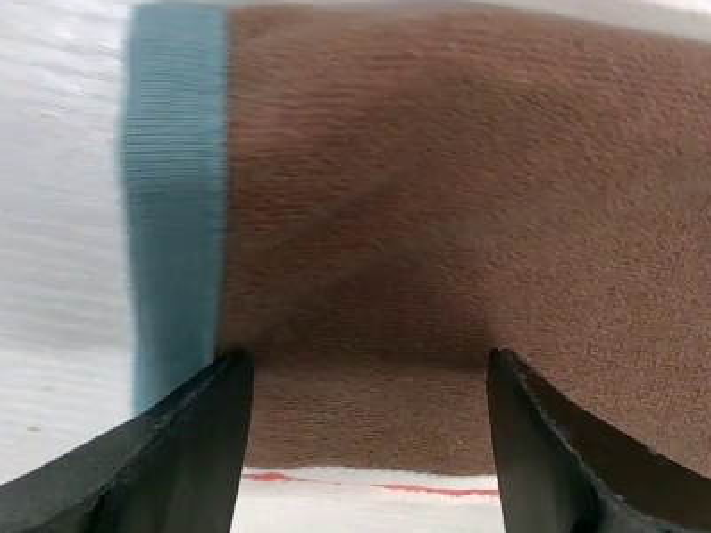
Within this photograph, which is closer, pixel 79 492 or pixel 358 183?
pixel 79 492

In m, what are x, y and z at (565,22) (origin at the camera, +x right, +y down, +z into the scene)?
(0.039, -0.045, 0.124)

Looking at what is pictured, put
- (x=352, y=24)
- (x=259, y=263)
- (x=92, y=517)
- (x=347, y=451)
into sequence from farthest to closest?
(x=347, y=451), (x=259, y=263), (x=352, y=24), (x=92, y=517)

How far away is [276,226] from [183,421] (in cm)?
4.8

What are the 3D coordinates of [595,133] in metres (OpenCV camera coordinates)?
(0.046, -0.026, 0.130)

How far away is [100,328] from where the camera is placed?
158mm

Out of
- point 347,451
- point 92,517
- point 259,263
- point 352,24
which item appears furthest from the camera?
point 347,451

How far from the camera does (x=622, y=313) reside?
154 millimetres

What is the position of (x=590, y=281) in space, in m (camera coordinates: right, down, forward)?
(0.052, 0.003, 0.150)

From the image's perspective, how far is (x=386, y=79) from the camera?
12.5 cm

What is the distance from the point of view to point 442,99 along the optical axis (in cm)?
12.7

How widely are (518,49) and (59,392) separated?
0.128 meters

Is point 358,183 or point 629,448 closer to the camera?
point 629,448

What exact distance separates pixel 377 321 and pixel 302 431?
0.038m

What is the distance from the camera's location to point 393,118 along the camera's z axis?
129 mm

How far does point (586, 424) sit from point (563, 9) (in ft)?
0.242

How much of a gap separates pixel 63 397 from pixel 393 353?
0.078 meters

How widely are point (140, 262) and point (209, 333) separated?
0.021 meters

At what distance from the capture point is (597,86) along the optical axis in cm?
12.6

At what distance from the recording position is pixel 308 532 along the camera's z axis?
0.643 ft

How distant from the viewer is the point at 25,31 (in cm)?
12.4

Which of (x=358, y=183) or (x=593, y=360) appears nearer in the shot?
(x=358, y=183)

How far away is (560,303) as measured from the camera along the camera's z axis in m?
0.152
